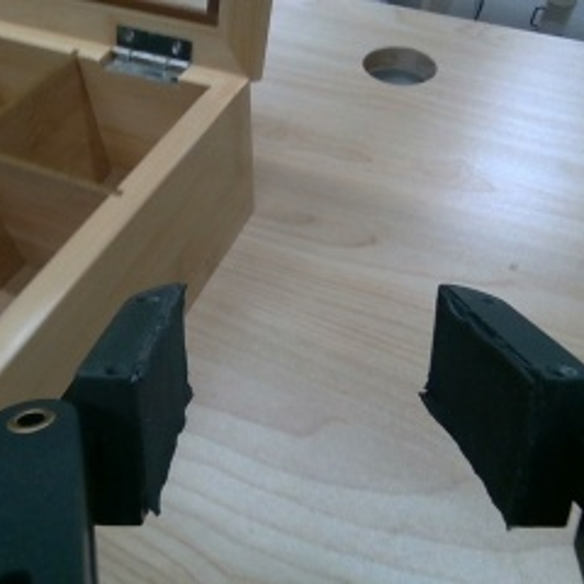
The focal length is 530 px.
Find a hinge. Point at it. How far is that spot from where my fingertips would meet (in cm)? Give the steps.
Where the fingertips would meet: pixel (308, 322), depth ~ 11.2 cm
Hinge: pixel (152, 54), depth ~ 22.8 cm
Forward = object depth - fingertip depth = 22.8 - 11.2 = 11.6 cm
Right of the fingertips ~ -5.8 cm
Down from the fingertips ~ -10.9 cm
Total distance = sqrt(forward**2 + right**2 + down**2) = sqrt(11.6**2 + (-5.8)**2 + (-10.9)**2) = 16.9 cm
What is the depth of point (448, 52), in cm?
36.9
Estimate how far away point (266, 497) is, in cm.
18.6
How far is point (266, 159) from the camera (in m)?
0.300
